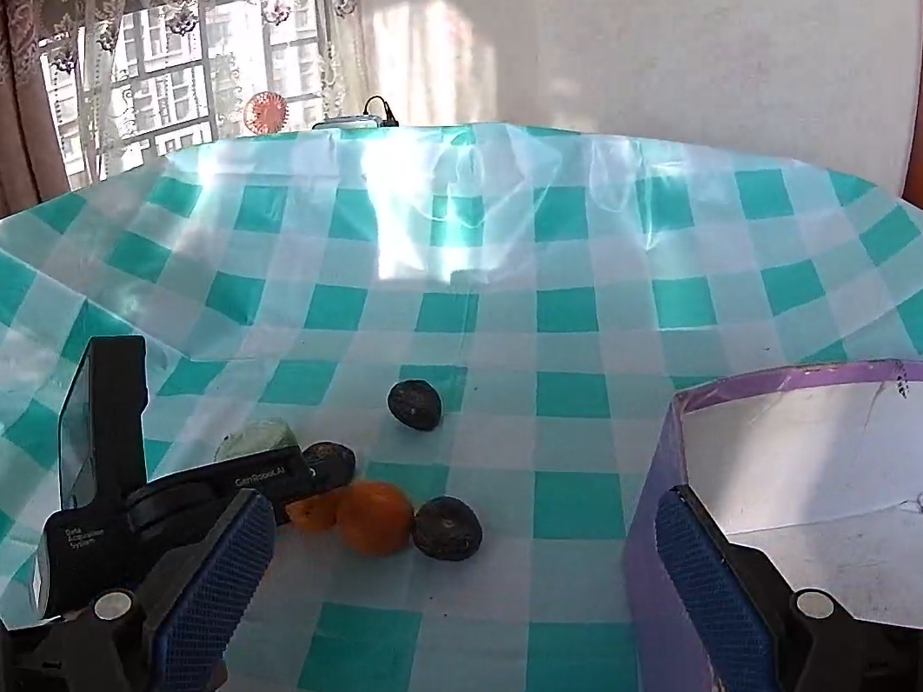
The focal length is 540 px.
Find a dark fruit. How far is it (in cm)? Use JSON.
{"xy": [447, 531], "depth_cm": 28.1}
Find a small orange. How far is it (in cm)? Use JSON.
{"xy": [375, 512], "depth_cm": 28.2}
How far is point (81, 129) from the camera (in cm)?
86.2
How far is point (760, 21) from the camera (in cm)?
60.4
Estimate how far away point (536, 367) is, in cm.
44.5
